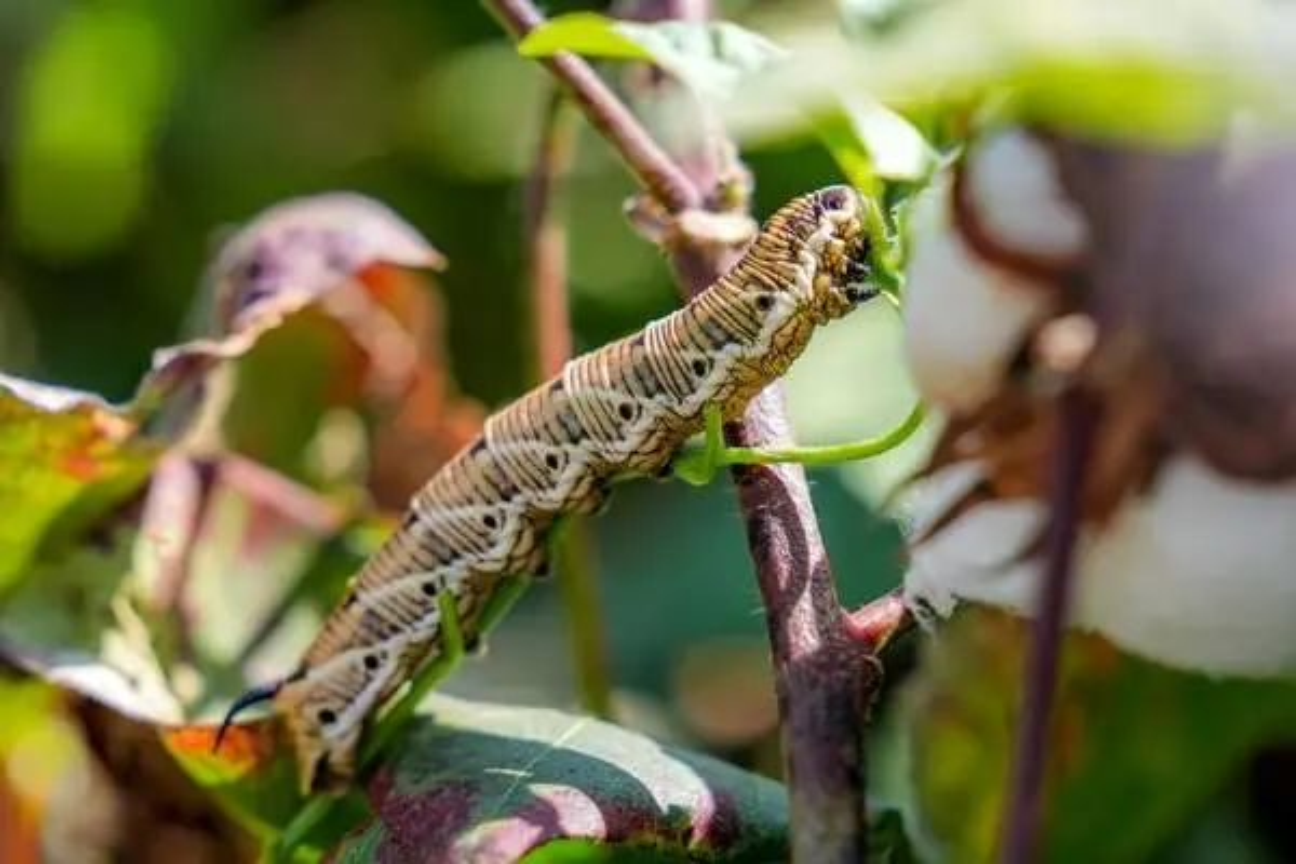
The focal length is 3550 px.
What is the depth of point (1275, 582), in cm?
32.1
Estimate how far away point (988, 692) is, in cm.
43.9
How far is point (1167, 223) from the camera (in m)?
0.298
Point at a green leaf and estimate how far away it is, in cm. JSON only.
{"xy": [662, 46], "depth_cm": 35.4}
